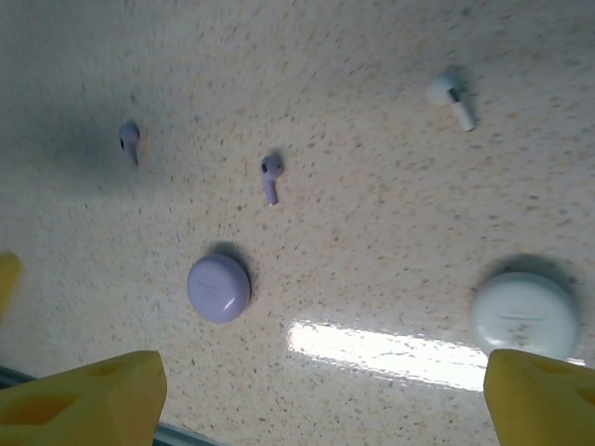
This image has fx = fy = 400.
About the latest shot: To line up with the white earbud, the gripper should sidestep right.
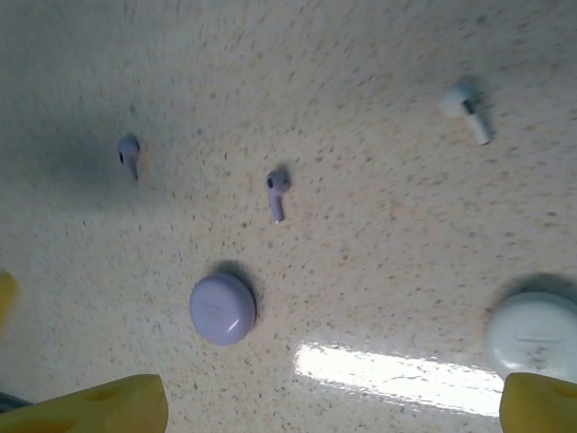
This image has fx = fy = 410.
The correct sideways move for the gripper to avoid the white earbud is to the left.
